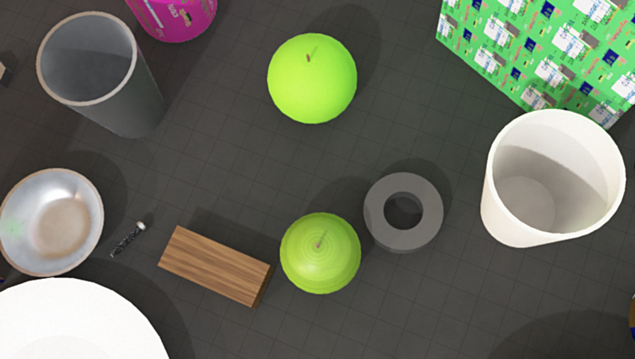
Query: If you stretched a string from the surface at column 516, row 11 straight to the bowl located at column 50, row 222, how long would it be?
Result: 412mm.
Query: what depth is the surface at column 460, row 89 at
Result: 583mm.
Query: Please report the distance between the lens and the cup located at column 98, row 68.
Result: 566mm.
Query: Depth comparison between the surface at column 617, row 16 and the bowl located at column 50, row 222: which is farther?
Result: The bowl located at column 50, row 222.
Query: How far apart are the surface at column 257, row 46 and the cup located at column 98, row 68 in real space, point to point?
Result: 140mm.
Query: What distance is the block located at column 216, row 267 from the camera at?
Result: 535mm.
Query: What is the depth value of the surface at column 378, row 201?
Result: 543mm.
